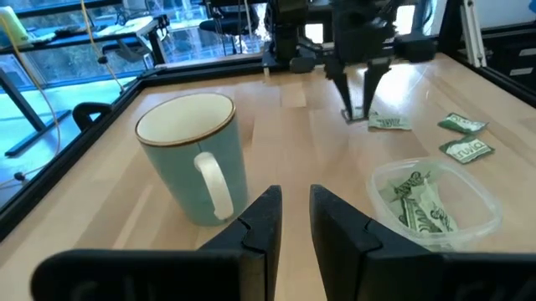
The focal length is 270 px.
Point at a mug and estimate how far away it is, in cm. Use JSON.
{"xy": [187, 129], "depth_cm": 26.6}
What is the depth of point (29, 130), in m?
2.641
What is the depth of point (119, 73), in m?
3.239
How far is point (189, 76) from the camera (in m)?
0.667
